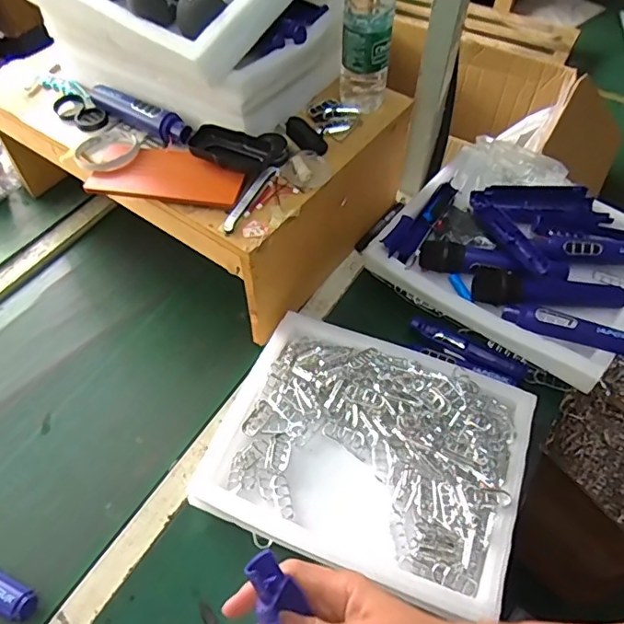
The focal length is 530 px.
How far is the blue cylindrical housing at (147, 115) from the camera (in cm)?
71.7
